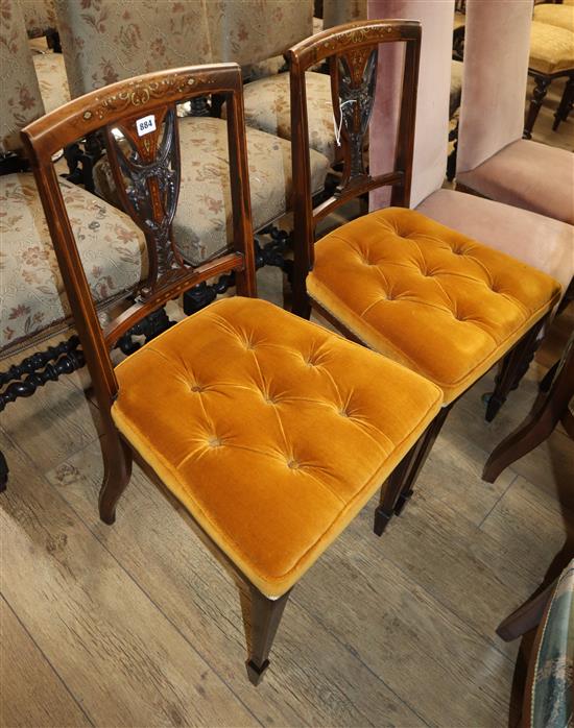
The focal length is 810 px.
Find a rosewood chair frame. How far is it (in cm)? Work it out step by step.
Position in the image: (164, 256)
Edge pixels: (126, 80), (252, 681)
Apparent size = √((252 − 126)² + (681 − 80)²) = 614 px
Physical size ≈ 93.8 cm
Depth = focal length × physical size / apparent size = 810 × 93.8 / 614 = 123.7 cm
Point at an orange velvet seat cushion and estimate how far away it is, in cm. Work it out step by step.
Position in the image: (268, 429)
Edge pixels: (118, 379), (390, 469)
Apparent size = √((390 − 118)² + (469 − 379)²) = 287 px
Physical size ≈ 44.6 cm
Depth = focal length × physical size / apparent size = 810 × 44.6 / 287 = 125.9 cm
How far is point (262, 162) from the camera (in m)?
1.77
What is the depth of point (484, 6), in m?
1.82
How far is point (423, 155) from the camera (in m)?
1.80
